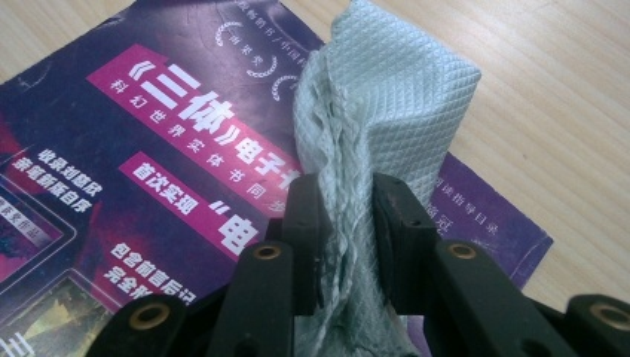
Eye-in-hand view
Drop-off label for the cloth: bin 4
1. Estimate depth: the pale green textured cloth at (387, 95).
approximately 0.097 meters
2. Which lies at the greater depth: the spot at pixel (320, 182) or the spot at pixel (474, 34)?
the spot at pixel (474, 34)
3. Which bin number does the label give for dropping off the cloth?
The label says the cloth goes in bin 4.
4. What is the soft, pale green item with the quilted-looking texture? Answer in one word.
Cloth
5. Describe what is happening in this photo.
A black two-fingered gripper is holding a bunched-up, pale green cloth with a textured surface. Beneath it, a dark purple printed sheet or booklet with pink banners and white Chinese text lies on a light wood-grain surface.
6. How much distance lies between the spot at pixel (424, 78) and the spot at pixel (416, 173), point to point?
approximately 0.029 meters
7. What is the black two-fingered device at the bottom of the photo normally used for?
Gripping and picking up objects
